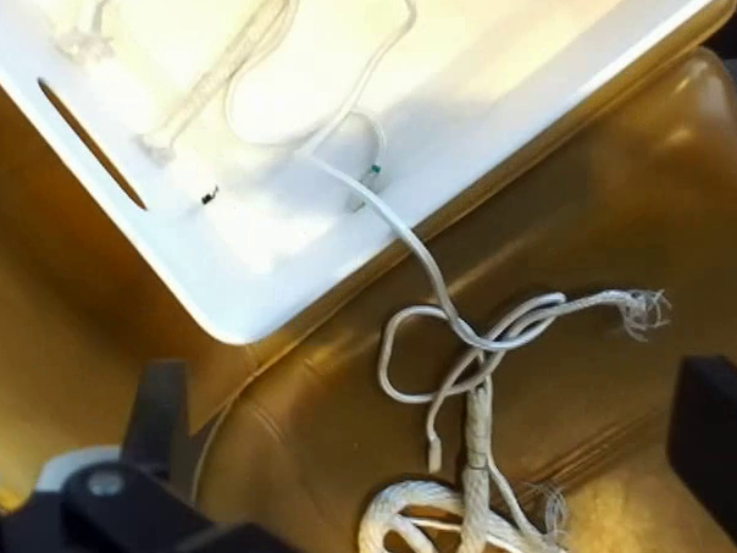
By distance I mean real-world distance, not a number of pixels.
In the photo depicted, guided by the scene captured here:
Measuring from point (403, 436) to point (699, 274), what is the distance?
24.2cm

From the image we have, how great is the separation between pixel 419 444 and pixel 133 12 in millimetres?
371

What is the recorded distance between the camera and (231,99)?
60.4 centimetres

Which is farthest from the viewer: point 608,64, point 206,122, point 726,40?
point 726,40

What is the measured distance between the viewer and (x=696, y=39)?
617 millimetres

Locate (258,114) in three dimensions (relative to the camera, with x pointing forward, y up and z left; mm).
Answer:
(607, 110, 76)

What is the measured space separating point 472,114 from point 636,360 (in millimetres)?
222

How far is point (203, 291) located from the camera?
19.71 inches

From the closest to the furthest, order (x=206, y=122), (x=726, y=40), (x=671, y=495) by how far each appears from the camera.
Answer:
(x=206, y=122) → (x=671, y=495) → (x=726, y=40)

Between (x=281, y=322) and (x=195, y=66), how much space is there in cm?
21.9

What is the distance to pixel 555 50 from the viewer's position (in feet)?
1.99

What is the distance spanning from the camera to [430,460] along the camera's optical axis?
68.0 centimetres

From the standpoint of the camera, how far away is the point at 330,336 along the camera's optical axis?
0.65 m

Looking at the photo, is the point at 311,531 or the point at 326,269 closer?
the point at 326,269

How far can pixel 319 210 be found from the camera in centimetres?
62.4

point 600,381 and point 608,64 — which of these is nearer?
point 608,64

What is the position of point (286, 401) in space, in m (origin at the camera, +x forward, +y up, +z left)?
(0.647, -0.091, 0.061)

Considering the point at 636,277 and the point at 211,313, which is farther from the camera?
the point at 636,277

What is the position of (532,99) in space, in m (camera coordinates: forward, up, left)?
(0.576, 0.110, -0.101)

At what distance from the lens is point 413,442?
67.6cm

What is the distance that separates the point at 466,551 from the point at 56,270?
377 mm

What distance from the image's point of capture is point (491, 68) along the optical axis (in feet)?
1.99

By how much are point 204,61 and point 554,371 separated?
336 millimetres
